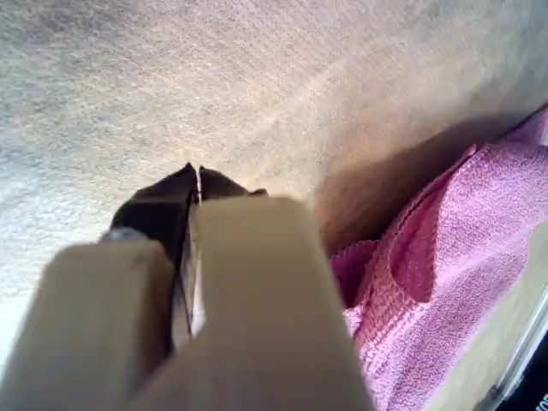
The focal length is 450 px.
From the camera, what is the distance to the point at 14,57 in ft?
0.224
